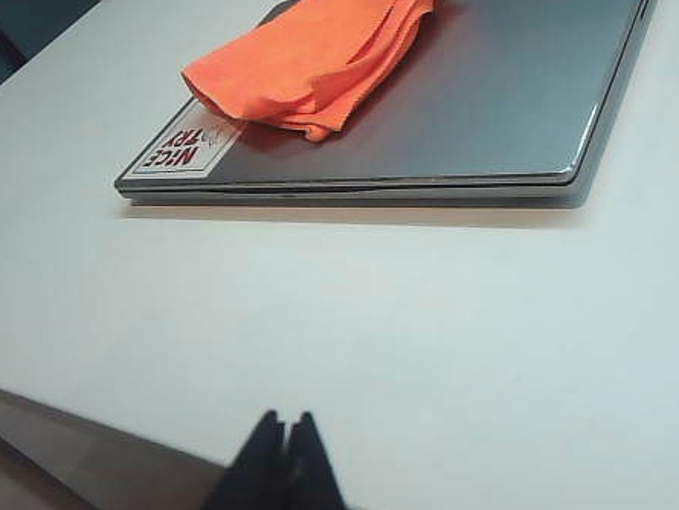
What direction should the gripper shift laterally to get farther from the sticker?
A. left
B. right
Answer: B.
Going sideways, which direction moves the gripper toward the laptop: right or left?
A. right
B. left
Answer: A.
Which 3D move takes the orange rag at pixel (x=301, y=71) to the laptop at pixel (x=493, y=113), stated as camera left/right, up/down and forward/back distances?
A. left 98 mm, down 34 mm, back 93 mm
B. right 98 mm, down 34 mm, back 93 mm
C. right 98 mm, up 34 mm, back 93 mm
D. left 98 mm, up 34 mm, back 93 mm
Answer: B.
